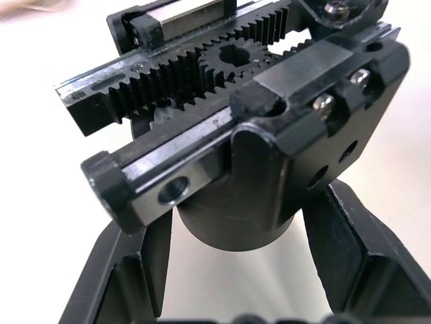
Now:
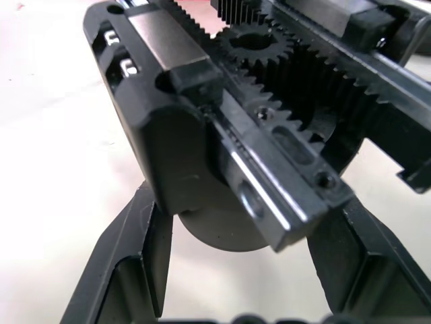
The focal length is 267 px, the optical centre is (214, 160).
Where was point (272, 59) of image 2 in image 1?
moved
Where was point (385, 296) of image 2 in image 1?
on the gripper
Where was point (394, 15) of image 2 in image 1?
moved
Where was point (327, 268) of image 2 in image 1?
on the gripper
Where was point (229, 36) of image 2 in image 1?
moved
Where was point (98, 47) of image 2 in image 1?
moved
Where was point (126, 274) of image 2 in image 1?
on the gripper
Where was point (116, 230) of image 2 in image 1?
on the gripper
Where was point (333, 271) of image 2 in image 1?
on the gripper
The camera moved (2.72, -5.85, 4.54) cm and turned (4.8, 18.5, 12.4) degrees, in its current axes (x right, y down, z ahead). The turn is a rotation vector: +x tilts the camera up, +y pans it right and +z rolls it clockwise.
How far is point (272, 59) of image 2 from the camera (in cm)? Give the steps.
In image 1: it moved, so can't triangulate
Estimated depth: about 6.2 cm
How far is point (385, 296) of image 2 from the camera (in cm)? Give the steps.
In image 1: it moves with the camera, so can't triangulate
Estimated depth: about 6.2 cm
